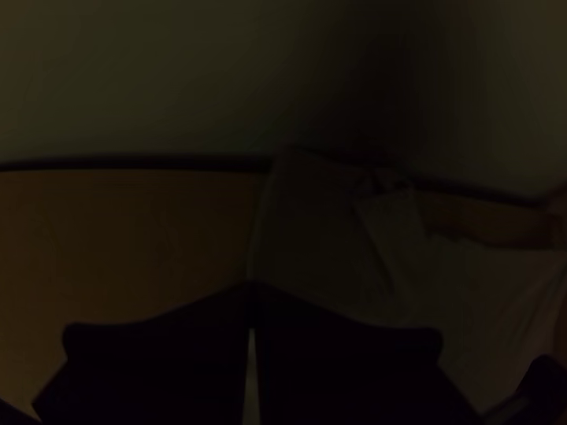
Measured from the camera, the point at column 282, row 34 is 13.3 centimetres away.
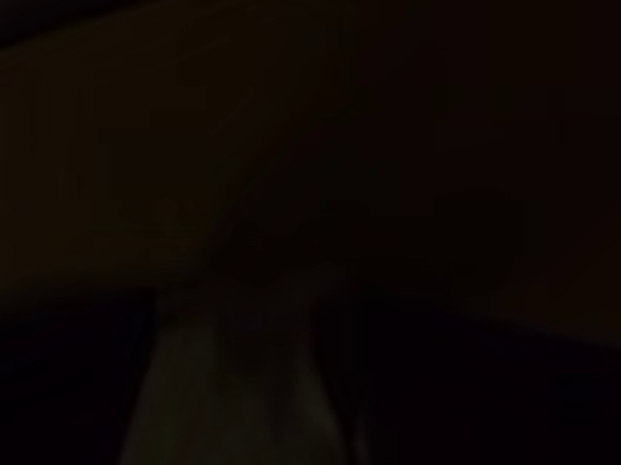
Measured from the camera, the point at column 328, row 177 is 12.1 centimetres away.
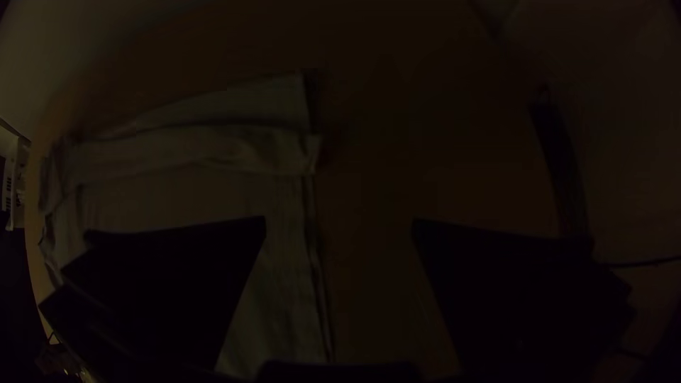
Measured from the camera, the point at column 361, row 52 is 26.7 centimetres away.
